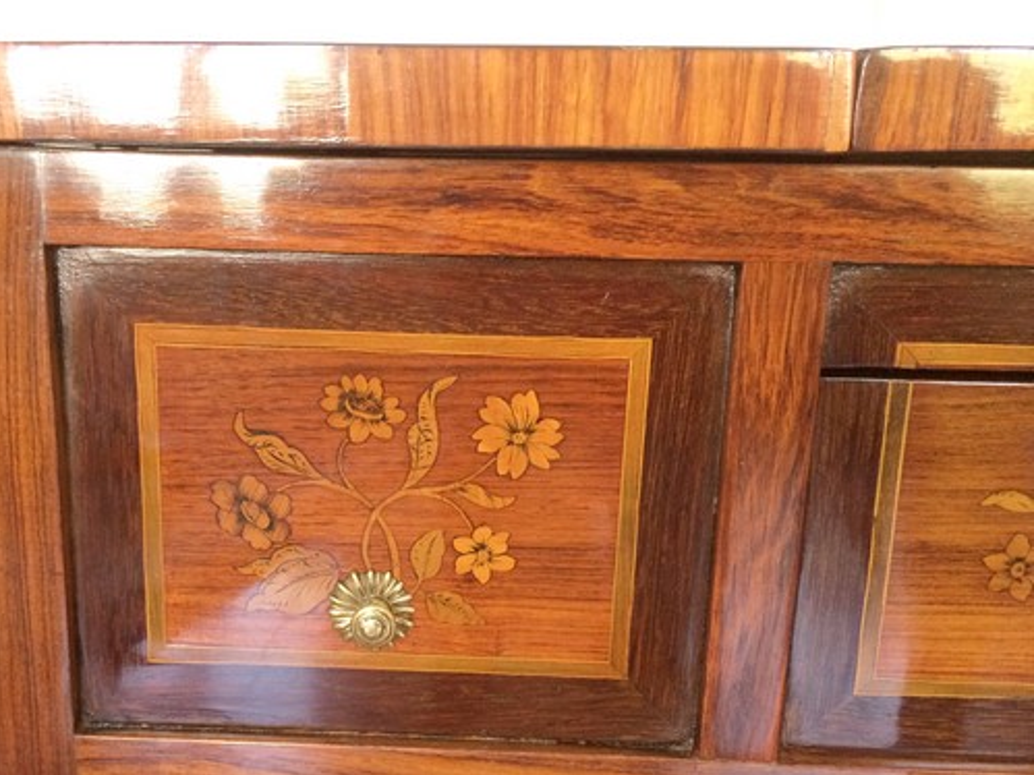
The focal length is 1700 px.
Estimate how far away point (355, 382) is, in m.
0.526
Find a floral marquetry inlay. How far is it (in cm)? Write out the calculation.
Location: (390, 498)
Endpoints: (141, 485), (635, 506)
Size in the image = √((635 − 141)² + (506 − 485)²) = 494 px
True size ≈ 15.5 cm
Distance from the camera = focal length × true size / size in the image = 1700 × 15.5 / 494 = 53.3 cm
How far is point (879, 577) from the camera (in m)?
0.536
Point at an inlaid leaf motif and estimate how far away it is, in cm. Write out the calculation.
Location: (425, 432)
Endpoints: (411, 485), (438, 380)
Size in the image = √((438 − 411)² + (485 − 380)²) = 108 px
True size ≈ 3.4 cm
Distance from the camera = focal length × true size / size in the image = 1700 × 3.4 / 108 = 53.5 cm
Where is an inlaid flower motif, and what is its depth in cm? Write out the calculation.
Location: (361, 409)
Endpoints: (326, 394), (400, 421)
Size in the image = √((400 − 326)² + (421 − 394)²) = 79 px
True size ≈ 2.5 cm
Distance from the camera = focal length × true size / size in the image = 1700 × 2.5 / 79 = 53.8 cm
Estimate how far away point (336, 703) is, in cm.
55.8
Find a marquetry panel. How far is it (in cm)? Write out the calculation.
Location: (400, 485)
Endpoints: (71, 473), (711, 504)
Size in the image = √((711 − 71)² + (504 − 473)²) = 641 px
True size ≈ 20.1 cm
Distance from the camera = focal length × true size / size in the image = 1700 × 20.1 / 641 = 53.3 cm
